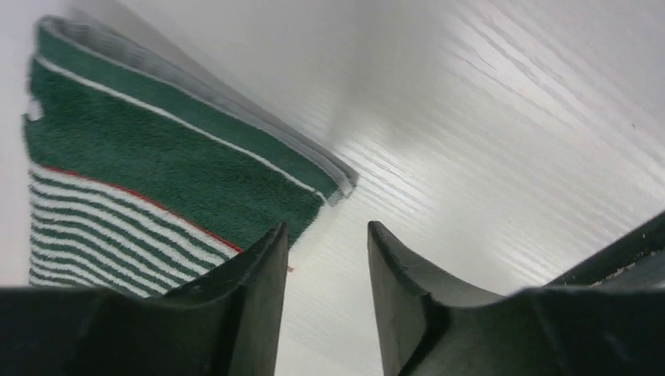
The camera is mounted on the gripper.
Q: Which vertical edge of the frame is not the closest one to the striped towel at (169,176), left or right? Answer in JSON.
A: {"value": "right"}
Q: Which way should the camera turn, right or left, for the small white tag at (35,113) to leave the frame before whatever is at the centre of the current view does? Answer in JSON.
A: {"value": "right"}
Q: Nudging the small white tag at (35,113) sideways with fingers on its left side in the camera's view: away from the gripper or toward the gripper? Answer in JSON.
A: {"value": "toward the gripper"}
